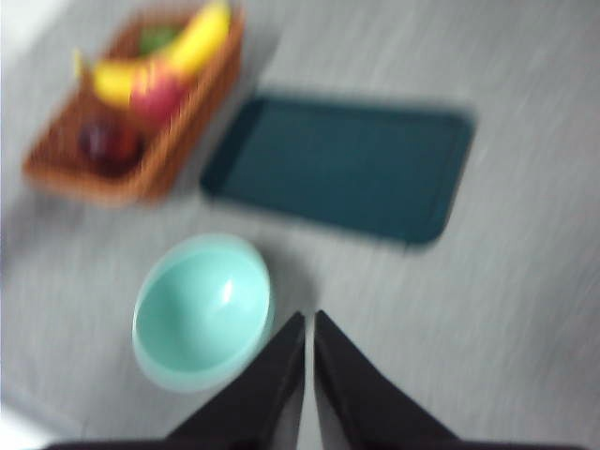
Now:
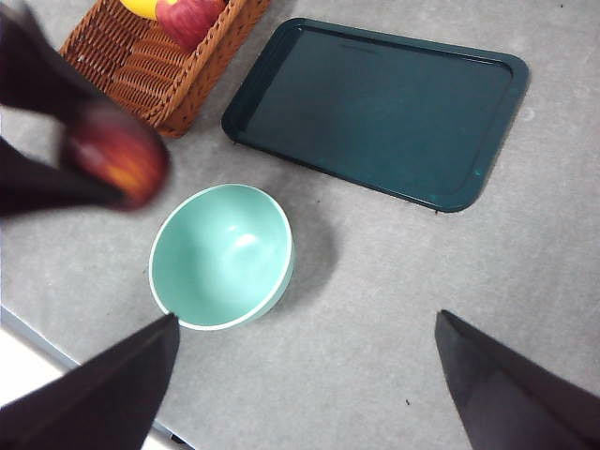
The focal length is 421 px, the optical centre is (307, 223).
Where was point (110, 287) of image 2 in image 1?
[93, 350]
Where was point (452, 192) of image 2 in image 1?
[418, 230]
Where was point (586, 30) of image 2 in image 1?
[519, 83]
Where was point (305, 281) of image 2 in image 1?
hidden
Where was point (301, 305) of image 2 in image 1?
hidden
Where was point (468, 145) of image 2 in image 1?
[428, 188]
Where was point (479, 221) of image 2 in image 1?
[445, 255]
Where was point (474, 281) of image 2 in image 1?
[447, 311]
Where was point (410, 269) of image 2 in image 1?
[387, 305]
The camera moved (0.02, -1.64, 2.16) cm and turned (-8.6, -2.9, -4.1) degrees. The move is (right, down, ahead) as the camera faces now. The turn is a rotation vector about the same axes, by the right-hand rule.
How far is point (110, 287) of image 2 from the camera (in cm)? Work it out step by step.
In image 1: (93, 350)
Lens distortion: small
Without the rotation = (93, 350) rotated by (8.6, 2.9, 4.1) degrees = (119, 268)
Disparity in y = 268 - 287 = -19 px
Pixels from centre = 268 - 223 = 45 px
Depth = (focal length * move down - pixels from centre * move ahead) / disparity = (421 * (-1.64) - 45 * 2.16) / (-19) = (-690.44 - 97.2) / (-19) = -787.64 / (-19) = 41.5 cm
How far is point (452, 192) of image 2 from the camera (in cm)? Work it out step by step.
In image 1: (418, 230)
Lens distortion: small
Without the rotation = (418, 230) rotated by (8.6, 2.9, 4.1) degrees = (444, 175)
Disparity in y = 175 - 192 = -17 px
Pixels from centre = 175 - 223 = -48 px
Depth = (focal length * move down - pixels from centre * move ahead) / disparity = (421 * (-1.64) - (-48) * 2.16) / (-17) = (-690.44 - (-103.68)) / (-17) = -586.76 / (-17) = 34.5 cm
